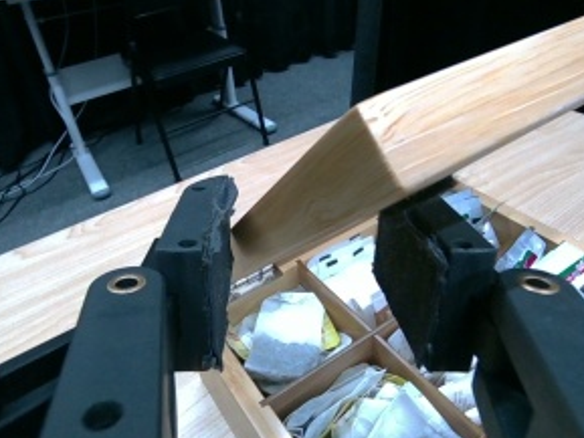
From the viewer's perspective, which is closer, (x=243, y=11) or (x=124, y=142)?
(x=124, y=142)

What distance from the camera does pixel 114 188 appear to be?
5.572 feet

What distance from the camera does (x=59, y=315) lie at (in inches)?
13.82

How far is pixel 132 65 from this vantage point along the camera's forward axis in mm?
1556

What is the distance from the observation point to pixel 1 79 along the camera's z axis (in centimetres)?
170.3

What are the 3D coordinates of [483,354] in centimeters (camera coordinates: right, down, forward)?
(3.4, 2.4, 7.9)

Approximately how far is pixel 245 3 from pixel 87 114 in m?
1.025

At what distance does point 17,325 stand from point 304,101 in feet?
6.635

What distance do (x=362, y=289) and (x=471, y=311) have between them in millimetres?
197

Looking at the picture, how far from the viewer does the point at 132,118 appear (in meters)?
2.156

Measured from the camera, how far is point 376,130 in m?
0.064

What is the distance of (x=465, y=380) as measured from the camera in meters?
0.216

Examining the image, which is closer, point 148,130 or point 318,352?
point 318,352

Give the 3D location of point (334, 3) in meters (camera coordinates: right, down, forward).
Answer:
(0.249, -1.283, 2.623)

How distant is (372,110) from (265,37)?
2.608 metres

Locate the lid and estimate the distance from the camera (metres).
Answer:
(496, 93), 0.073 metres

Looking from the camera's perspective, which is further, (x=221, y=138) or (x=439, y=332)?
(x=221, y=138)

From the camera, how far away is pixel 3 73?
170.7 cm
